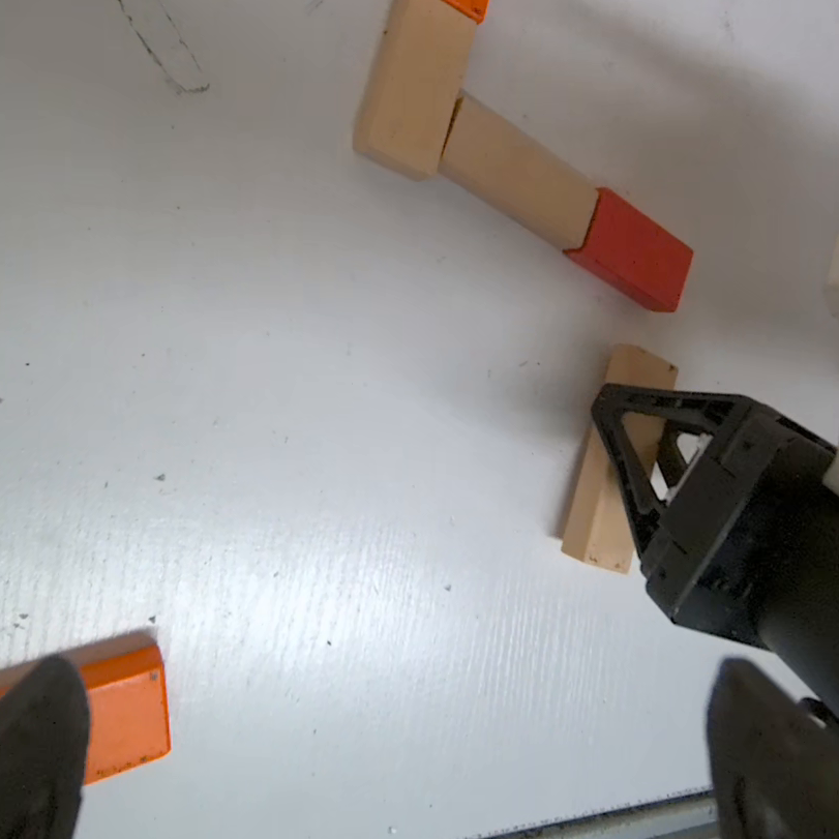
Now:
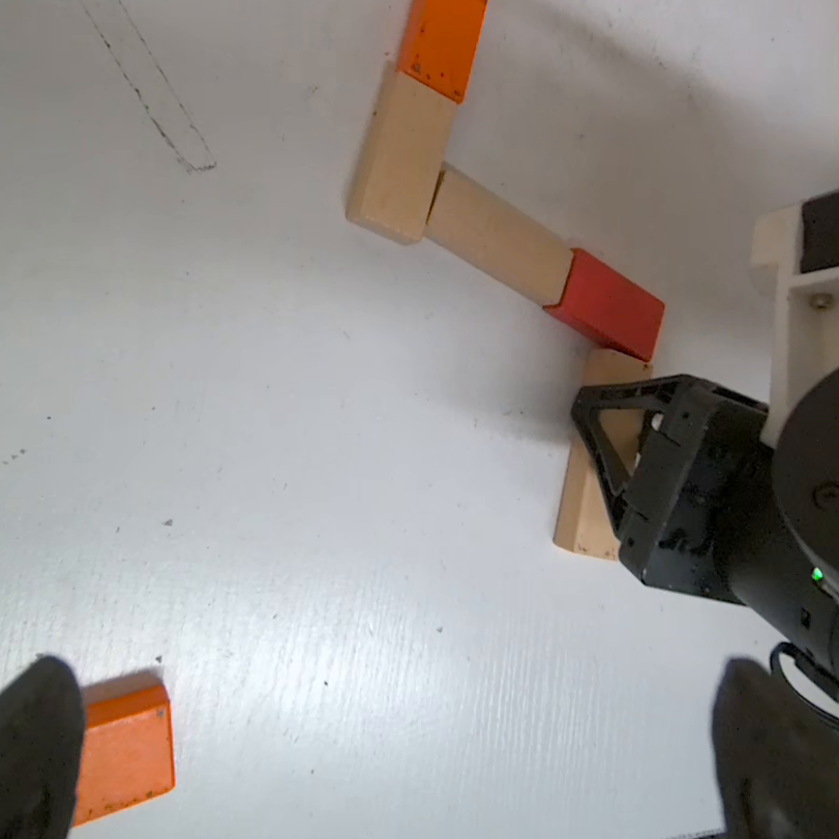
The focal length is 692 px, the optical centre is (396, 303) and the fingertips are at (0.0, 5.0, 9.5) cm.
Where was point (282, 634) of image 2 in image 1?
[283, 593]
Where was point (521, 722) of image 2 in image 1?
[530, 680]
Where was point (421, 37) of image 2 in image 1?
out of view
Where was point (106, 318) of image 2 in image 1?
[87, 255]
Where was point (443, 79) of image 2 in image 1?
out of view
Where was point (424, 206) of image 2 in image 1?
[439, 138]
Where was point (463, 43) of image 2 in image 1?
out of view
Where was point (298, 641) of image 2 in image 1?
[300, 601]
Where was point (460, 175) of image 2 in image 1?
[479, 104]
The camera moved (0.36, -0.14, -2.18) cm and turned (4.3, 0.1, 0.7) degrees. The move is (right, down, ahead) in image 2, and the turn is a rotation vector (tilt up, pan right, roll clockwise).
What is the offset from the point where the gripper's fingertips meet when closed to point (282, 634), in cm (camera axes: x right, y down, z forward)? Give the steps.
Same point in image 1: (283, 593)
Lens distortion: small, but non-square pixels can throw off triangulation
Estimated depth ≈ 26.0 cm
Right of the camera ≈ -4.3 cm
Down from the camera ≈ 11.7 cm
Offset = (right, down, depth) − fingertips = (-4.3, 11.7, 26.0) − (0.0, 5.0, 9.5) = (-4.3, 6.7, 16.5) cm
Between the fingers? no
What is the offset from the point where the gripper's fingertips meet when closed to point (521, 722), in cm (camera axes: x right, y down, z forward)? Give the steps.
Same point in image 1: (530, 680)
Lens distortion: small, but non-square pixels can throw off triangulation
Estimated depth ≈ 30.8 cm
Right of the camera ≈ 5.6 cm
Down from the camera ≈ 17.5 cm
Offset = (right, down, depth) − fingertips = (5.6, 17.5, 30.8) − (0.0, 5.0, 9.5) = (5.6, 12.5, 21.3) cm
Between the fingers? no
